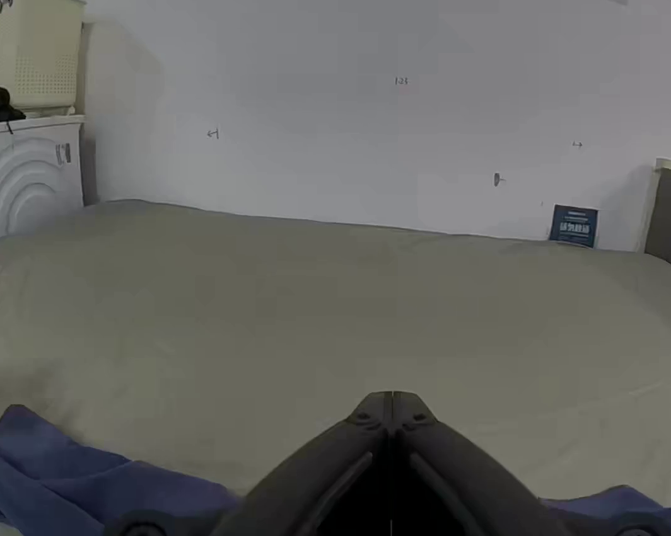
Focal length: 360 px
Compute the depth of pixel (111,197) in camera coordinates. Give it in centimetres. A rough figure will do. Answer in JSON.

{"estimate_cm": 134}

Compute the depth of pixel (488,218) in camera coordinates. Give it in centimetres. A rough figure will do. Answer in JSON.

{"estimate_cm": 108}

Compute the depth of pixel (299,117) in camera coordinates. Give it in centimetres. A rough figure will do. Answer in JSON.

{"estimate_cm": 108}

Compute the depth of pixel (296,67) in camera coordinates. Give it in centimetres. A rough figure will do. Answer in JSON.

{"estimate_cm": 103}

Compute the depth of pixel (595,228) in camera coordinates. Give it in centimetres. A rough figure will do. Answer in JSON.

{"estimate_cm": 101}

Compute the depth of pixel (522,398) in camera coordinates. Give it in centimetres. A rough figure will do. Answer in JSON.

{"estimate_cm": 36}

